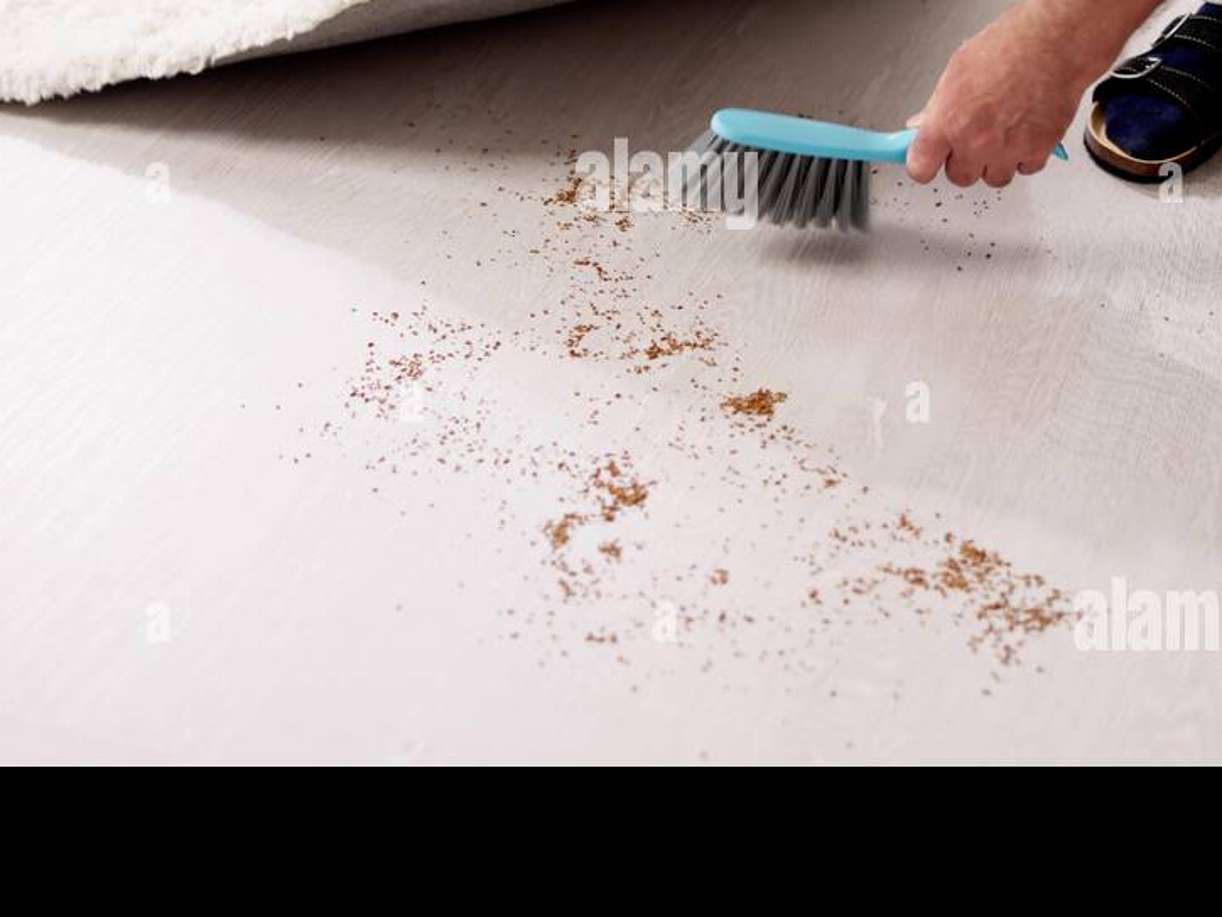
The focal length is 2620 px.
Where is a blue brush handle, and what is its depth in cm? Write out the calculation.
Location: (814, 135)
Edges: (713, 122), (1069, 157)
Size in the image = √((1069 - 713)² + (157 - 122)²) = 358 px
Actual size ≈ 26.5 cm
Distance from the camera = focal length · actual size / size in the image = 2620 · 26.5 / 358 = 193.9 cm
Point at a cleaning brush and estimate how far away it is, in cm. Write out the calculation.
Location: (792, 166)
Edges: (682, 166), (1069, 157)
Size in the image = √((1069 - 682)² + (166 - 157)²) = 387 px
Actual size ≈ 29.3 cm
Distance from the camera = focal length · actual size / size in the image = 2620 · 29.3 / 387 = 198.4 cm
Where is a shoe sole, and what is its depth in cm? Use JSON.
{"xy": [1185, 157], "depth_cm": 208.1}
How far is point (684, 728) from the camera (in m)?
1.627
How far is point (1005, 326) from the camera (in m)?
1.928
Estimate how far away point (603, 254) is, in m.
2.004
